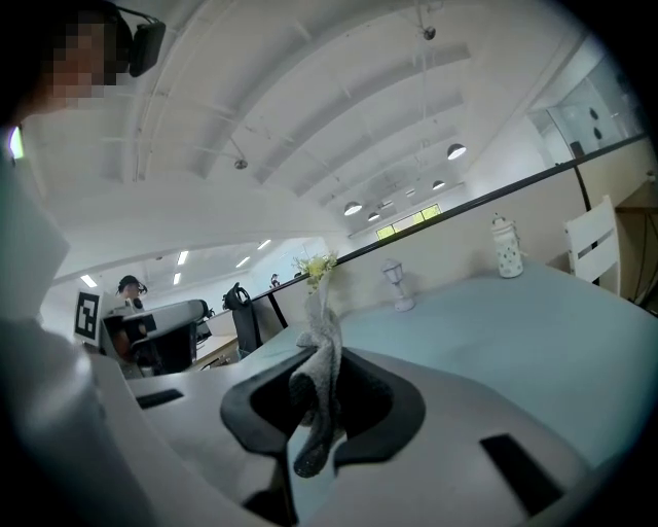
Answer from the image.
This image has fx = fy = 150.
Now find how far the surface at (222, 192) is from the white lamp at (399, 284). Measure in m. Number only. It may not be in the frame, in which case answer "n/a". 3.52
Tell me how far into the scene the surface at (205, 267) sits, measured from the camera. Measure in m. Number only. 4.73
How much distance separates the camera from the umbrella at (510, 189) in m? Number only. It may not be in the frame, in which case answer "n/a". n/a
